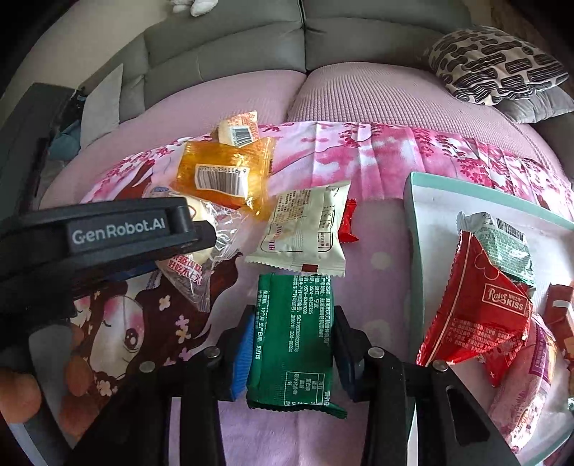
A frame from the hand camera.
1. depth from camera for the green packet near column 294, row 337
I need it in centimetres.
around 10.1 cm
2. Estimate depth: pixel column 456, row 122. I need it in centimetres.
around 24.2 cm
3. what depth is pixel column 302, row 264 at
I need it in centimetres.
around 12.2 cm
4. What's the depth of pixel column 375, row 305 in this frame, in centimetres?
around 12.8 cm
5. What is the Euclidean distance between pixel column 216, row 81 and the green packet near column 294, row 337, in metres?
around 0.856 m
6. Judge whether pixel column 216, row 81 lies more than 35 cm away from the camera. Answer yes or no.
yes
